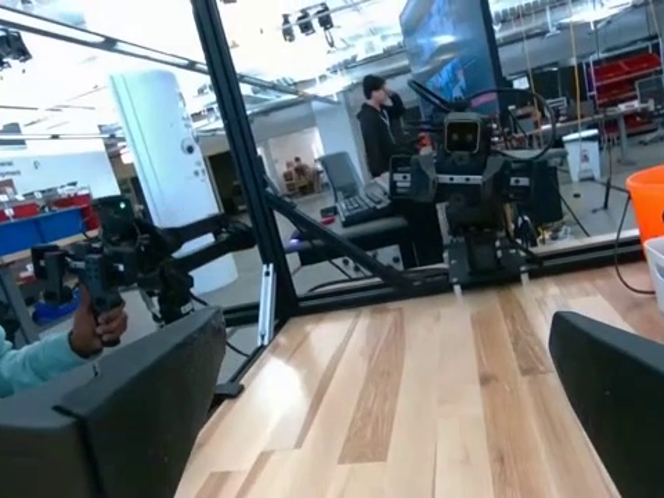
**Question:** Compare pixel (x=125, y=357) with pixel (x=26, y=158): which one is closer to the camera?
**Answer:** Pixel (x=125, y=357).

**Question:** Range to pixel (x=161, y=137), in mm? A rough figure will do.
**Answer:** ~4122 millimetres.

**Question:** What's the straight distance from pixel (x=498, y=354) over to pixel (x=192, y=83), in mm? A rough figure will do.
**Answer:** ~4952 millimetres.

**Question:** Which of pixel (x=85, y=374) and pixel (x=498, y=354) is at the front, depth-wise?
**Answer:** Pixel (x=85, y=374).

